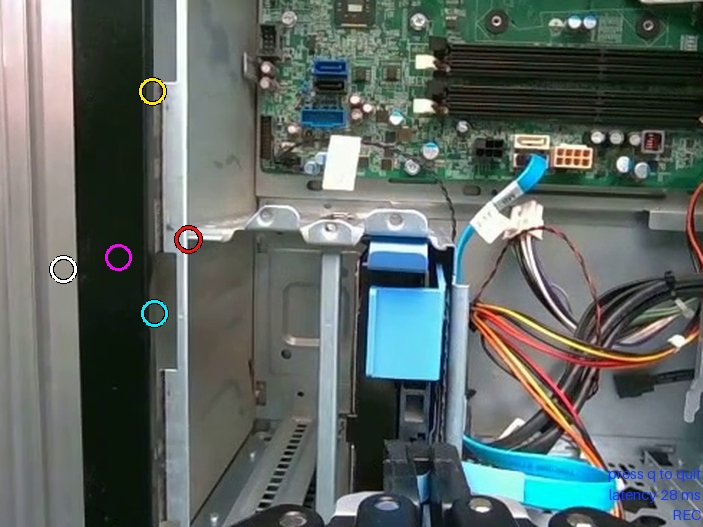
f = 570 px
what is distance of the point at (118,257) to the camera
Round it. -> 15cm
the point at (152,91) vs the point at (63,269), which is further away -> the point at (63,269)
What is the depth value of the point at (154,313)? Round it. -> 15cm
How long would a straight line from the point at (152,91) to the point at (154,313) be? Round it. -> 6cm
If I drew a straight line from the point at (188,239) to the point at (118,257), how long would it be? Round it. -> 2cm
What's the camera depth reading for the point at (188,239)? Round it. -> 16cm
